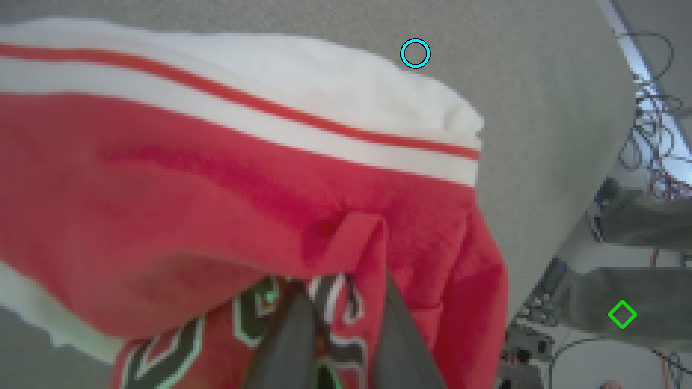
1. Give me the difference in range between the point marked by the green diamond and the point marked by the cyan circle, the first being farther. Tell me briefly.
That's about 0.319 metres.
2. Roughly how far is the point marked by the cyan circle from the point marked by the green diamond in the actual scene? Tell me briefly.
0.683 metres
